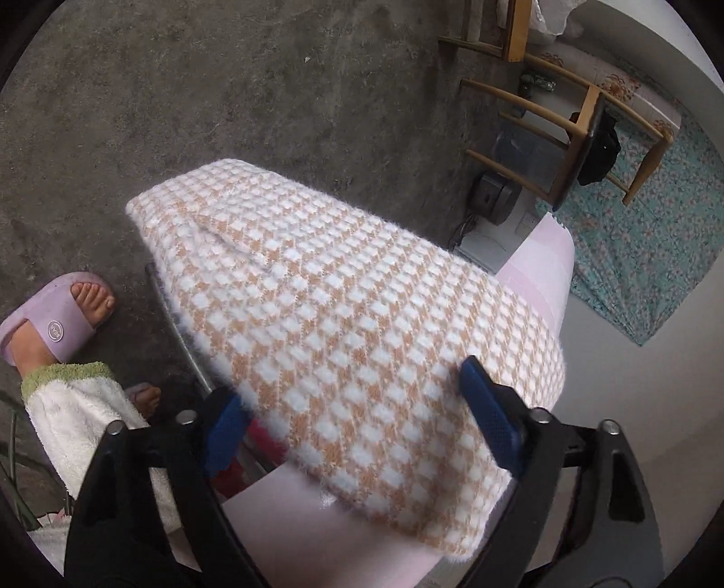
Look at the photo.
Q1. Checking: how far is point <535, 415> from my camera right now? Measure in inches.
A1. Point <535, 415> sits about 2.6 in away.

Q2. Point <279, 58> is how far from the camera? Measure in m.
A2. 0.254 m or so.

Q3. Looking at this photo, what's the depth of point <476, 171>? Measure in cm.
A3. The camera is 109.9 cm from point <476, 171>.

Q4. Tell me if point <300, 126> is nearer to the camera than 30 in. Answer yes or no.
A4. Yes.

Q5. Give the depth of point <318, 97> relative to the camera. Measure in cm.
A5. I'd say 34.8 cm.

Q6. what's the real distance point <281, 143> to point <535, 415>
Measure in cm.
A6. Best guess: 42.5 cm.

